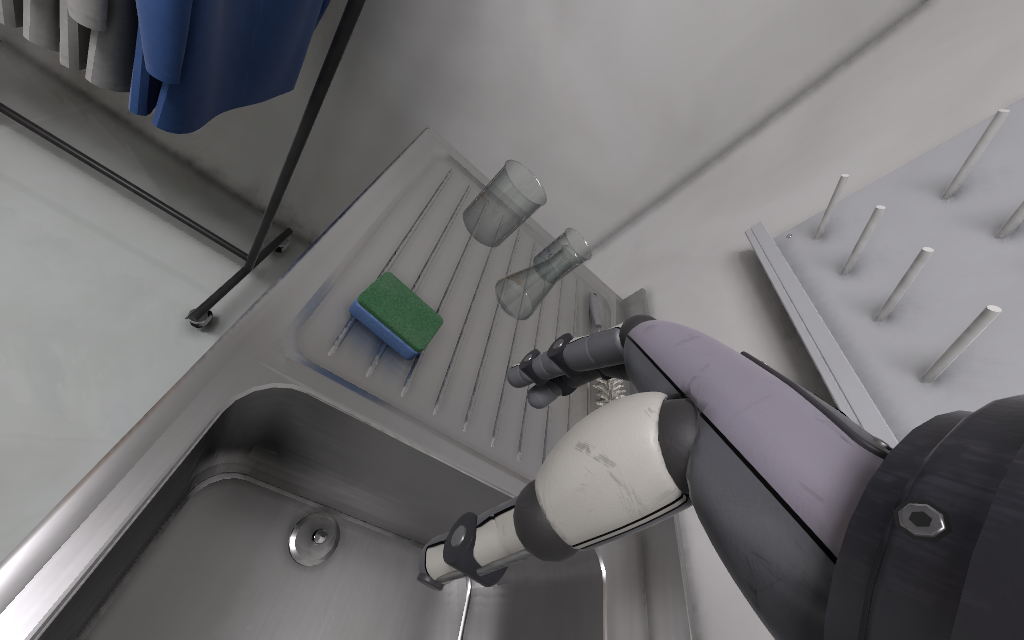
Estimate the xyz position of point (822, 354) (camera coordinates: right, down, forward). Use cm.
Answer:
(39.7, 4.4, 48.1)

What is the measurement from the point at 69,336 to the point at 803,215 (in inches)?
65.33

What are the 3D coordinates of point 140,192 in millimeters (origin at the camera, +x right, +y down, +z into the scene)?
(-1026, -352, 1039)

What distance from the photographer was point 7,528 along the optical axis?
73.7 cm

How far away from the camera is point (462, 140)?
1.113m

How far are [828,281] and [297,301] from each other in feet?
2.424

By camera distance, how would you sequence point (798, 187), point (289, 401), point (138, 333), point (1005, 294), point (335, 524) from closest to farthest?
point (289, 401) → point (1005, 294) → point (335, 524) → point (798, 187) → point (138, 333)

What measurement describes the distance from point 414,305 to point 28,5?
2.488ft

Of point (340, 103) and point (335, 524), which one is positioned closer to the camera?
point (335, 524)

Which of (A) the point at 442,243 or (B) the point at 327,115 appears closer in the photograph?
(A) the point at 442,243

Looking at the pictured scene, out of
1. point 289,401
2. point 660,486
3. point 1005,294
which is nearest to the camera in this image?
point 660,486

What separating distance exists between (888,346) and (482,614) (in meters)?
0.693

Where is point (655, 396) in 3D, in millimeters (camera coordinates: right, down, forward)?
(31, 16, 80)

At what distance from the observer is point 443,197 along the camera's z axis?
2.204ft

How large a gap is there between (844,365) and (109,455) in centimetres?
70.5

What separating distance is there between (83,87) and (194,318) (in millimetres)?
892

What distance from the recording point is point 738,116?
3.154 feet

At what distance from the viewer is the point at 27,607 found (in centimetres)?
20.9

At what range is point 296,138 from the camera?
2.796 ft

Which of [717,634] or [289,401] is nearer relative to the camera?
[289,401]

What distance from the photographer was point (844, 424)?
6.0 cm

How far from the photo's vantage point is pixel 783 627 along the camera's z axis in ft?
0.168

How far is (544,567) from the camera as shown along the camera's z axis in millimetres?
560
